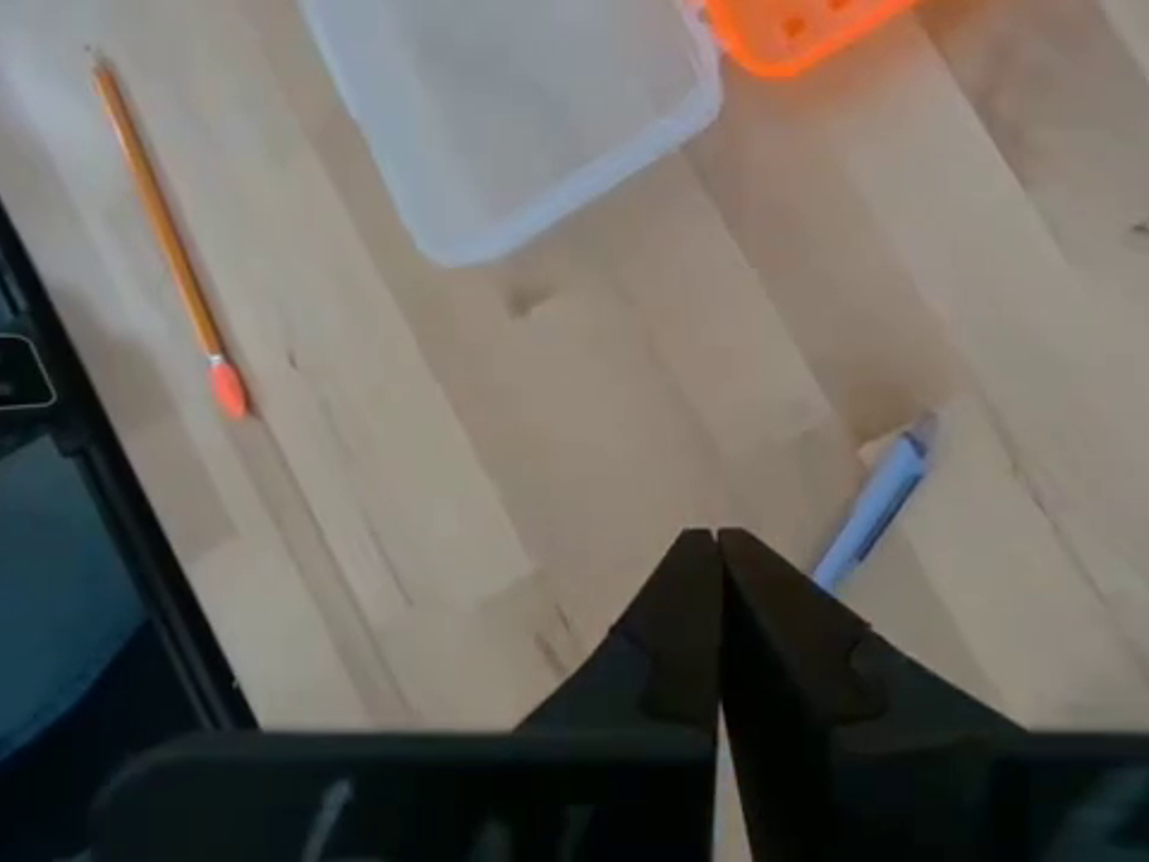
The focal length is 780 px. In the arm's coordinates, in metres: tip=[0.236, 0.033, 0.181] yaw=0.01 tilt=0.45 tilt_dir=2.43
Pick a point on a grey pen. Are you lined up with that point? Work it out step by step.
Grey pen: pixel (874, 506)
Where the gripper would land: (849, 451)
Error right in the image ≈ 0.010 m
Error up in the image ≈ -0.019 m
Image right, in the arm's axes = (cos(yaw), sin(yaw)) = (cos(0.01), sin(0.01)) = (1.000, 0.010)
Image up, in the arm's axes = (-sin(yaw), cos(yaw)) = (-0.010, 1.000)
Move = error right · image right + error up · image up = 0.010 · (1.000, 0.010) + (-0.019) · (-0.010, 1.000) = (0.010, -0.019) m
New position = tip + move = (0.236, 0.033) + (0.010, -0.019) = (0.246, 0.014) m
Distance to move = √(0.010² + (-0.019)²) = 0.021 m
Lined up (within 0.02 m)? 0.021 ≥ 0.02, so no
